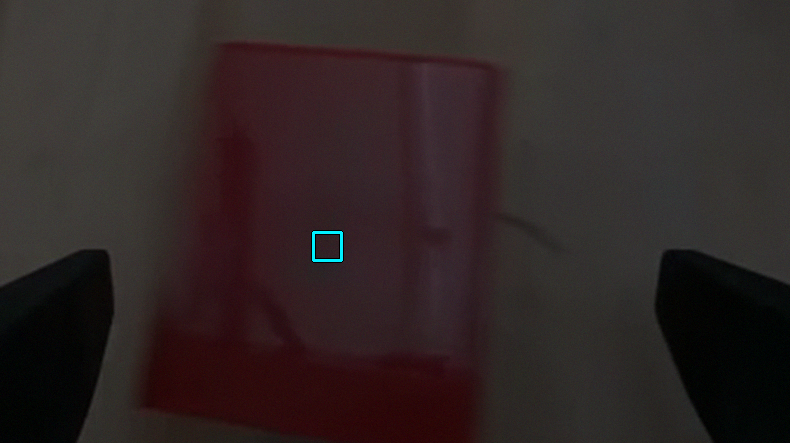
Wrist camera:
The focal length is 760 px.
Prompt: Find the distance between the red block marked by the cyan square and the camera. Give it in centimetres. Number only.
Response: 9.6

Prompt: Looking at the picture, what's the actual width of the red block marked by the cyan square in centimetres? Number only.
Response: 3.8

